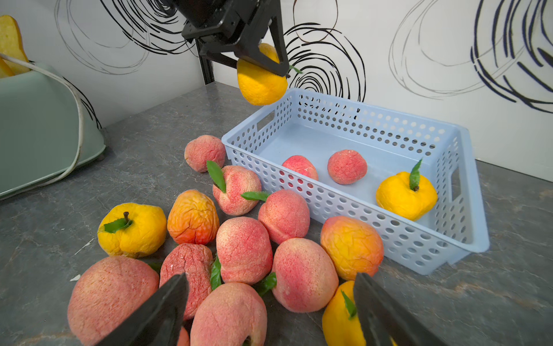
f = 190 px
how much further forward from the fingertips to the light blue basket seen at (312, 125)
(Unit: mm)
417 mm
How would you describe where the pink peach seen at (304, 290) is, relative to the fingers, on all three gripper axes (mm)?
30 mm to the right; 82 mm down; 52 mm forward
Operator check: the light blue basket seen at (312, 125) left or right of TCP?
right
